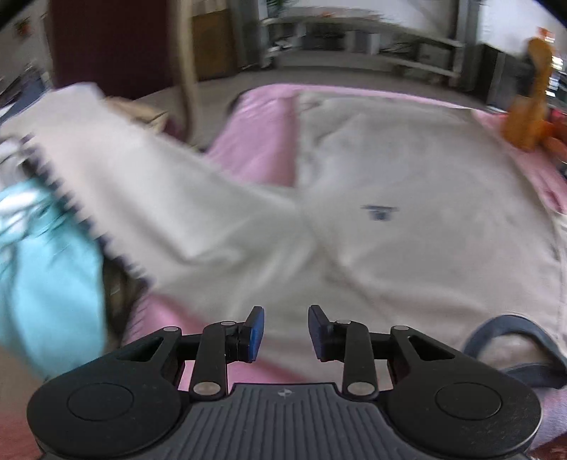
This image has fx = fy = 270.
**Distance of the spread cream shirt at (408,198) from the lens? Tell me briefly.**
The spread cream shirt at (408,198) is at a depth of 10.4in.

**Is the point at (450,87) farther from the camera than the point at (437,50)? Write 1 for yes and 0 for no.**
1

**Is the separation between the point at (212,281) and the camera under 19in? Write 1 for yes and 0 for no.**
1

